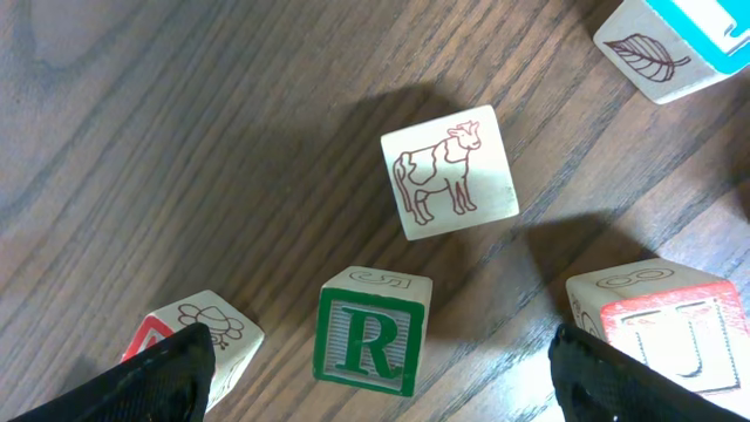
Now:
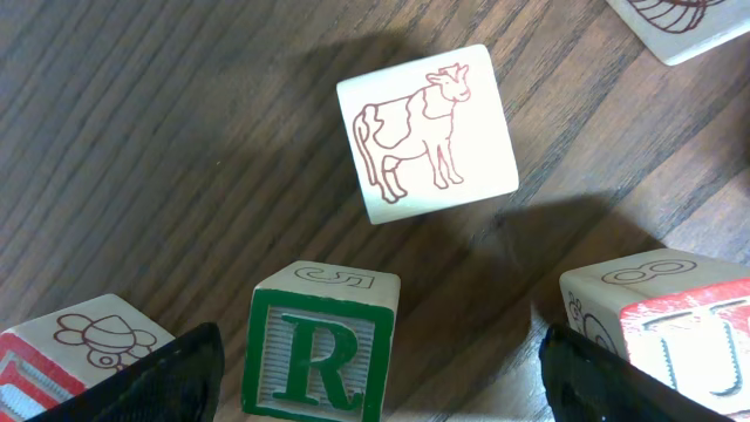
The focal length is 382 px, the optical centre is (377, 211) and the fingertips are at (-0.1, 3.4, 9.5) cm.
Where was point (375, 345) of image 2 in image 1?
[410, 330]
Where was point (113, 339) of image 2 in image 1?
[215, 323]
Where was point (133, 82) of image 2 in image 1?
[224, 128]
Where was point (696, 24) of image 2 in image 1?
[670, 77]
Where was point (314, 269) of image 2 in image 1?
[364, 272]
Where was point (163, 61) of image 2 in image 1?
[247, 111]
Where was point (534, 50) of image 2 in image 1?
[542, 95]
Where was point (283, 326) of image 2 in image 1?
[342, 315]
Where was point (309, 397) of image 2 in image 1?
[362, 369]
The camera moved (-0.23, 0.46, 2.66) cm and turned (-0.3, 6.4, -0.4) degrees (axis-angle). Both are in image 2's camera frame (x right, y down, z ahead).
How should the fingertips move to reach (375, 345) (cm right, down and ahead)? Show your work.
In image 1: (410, 330)
Lens distortion: small
With the camera's turn undone = (410, 330) rotated by (0.3, -6.4, 0.4) degrees = (366, 328)
Disparity in y = 328 - 345 = -17 px
Pixels from centre = 328 - 211 = 117 px
Depth = (focal length * move down - pixels from centre * move ahead) / disparity = (382 * 0.46 - 117 * 2.66) / (-17) = (175.72 - 311.22) / (-17) = -135.5 / (-17) = 8.0 cm
Right of the camera = (x - centre x) * depth / focal length = (375 - 377) * 8.0 / 382 = 0.0 cm
Down from the camera = (y - centre y) * depth / focal length = (345 - 211) * 8.0 / 382 = 2.8 cm
From the fingertips = (right, down, depth) - fingertips = (0.0, 2.8, 8.0) - (-0.1, 3.4, 9.5) = (0.1, -0.6, -1.5) cm
If I closed now, would that point be between the fingertips? maybe
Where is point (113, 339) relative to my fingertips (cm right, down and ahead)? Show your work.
In image 1: (215, 323)
Lens distortion: small
With the camera's turn undone = (215, 323) rotated by (0.3, -6.4, 0.4) degrees = (161, 326)
Disparity in x = 161 - 113 = 48 px
Pixels from centre = 161 - 377 = -216 px
Depth = (focal length * move right - pixels from centre * move ahead) / disparity = (382 * (-0.23) - (-216) * 2.66) / 48 = (-87.86 - (-574.56)) / 48 = 486.7 / 48 = 10.1 cm
Right of the camera = (x - centre x) * depth / focal length = (113 - 377) * 10.1 / 382 = -7.0 cm
Down from the camera = (y - centre y) * depth / focal length = (339 - 211) * 10.1 / 382 = 3.4 cm
From the fingertips = (right, down, depth) - fingertips = (-7.0, 3.4, 10.1) - (-0.1, 3.4, 9.5) = (-6.9, 0.0, 0.6) cm
If I closed now, would that point be between the fingertips? no
